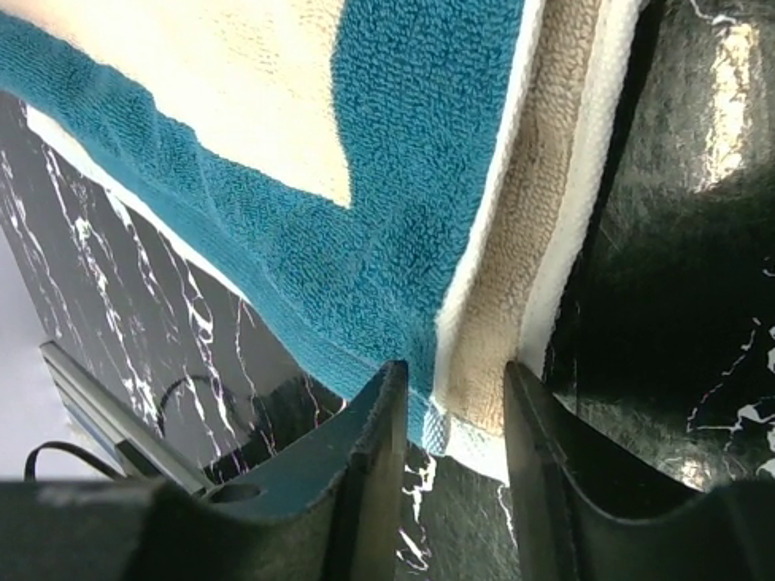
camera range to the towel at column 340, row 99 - 0.142m
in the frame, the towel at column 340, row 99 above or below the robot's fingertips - above
